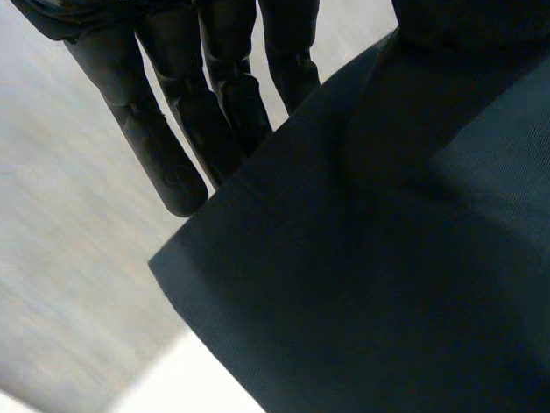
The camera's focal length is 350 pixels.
1. Along the viewing direction, how far away is pixel (333, 30)?
Options: 1.392m | 0.643m | 3.014m
0.643m
2. What's the z-distance of pixel (186, 339) from the camera?
Options: 1.286m | 0.294m | 0.615m | 0.140m
0.615m
3. Give me the direct distance from pixel (187, 359) to pixel (161, 294).
Options: 0.126m | 0.088m | 0.061m | 0.181m
0.126m
